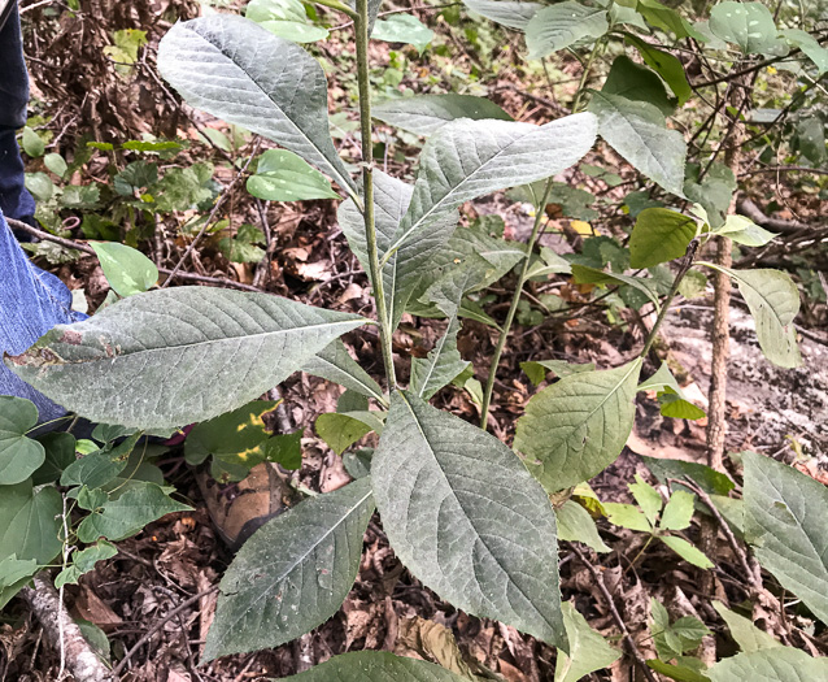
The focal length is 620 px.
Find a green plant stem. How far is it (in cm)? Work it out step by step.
Position in the image: (527, 261)
Edges: (480, 425), (601, 39)
Size in pixels = √((601 − 480)² + (425 − 39)²) = 405 px
Actual size ≈ 29.9 cm
Depth = focal length × actual size / size in pixels = 620 × 29.9 / 405 = 45.8 cm
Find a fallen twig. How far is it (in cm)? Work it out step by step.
Position in the image: (160, 626)
Edges: (112, 670), (217, 585)
Size in pixels = √((217 − 112)² + (670 − 585)²) = 135 px
Actual size ≈ 8.9 cm
Depth = focal length × actual size / size in pixels = 620 × 8.9 / 135 = 40.9 cm
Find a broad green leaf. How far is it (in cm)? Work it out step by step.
Position in the image: (178, 355)
Edges: (22, 378), (362, 321)
Size in pixels = √((362 − 22)² + (378 − 321)²) = 345 px
Actual size ≈ 14.7 cm
Depth = focal length × actual size / size in pixels = 620 × 14.7 / 345 = 26.4 cm
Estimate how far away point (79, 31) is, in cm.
59.3
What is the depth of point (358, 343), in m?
0.592
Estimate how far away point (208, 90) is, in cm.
27.8
